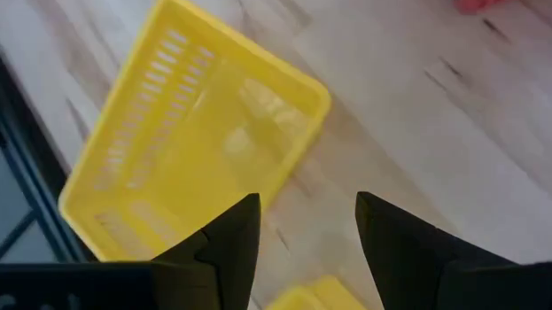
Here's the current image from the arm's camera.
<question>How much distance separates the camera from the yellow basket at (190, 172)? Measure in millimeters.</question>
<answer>around 209 millimeters</answer>
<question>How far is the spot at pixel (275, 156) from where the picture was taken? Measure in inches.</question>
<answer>around 7.3 inches</answer>
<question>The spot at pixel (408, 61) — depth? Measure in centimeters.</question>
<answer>around 15.9 centimeters</answer>
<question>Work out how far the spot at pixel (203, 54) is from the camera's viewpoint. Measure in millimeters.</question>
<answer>around 187 millimeters</answer>
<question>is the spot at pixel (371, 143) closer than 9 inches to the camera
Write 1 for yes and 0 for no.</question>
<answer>1</answer>
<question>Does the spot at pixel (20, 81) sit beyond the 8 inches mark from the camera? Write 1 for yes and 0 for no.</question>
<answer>1</answer>
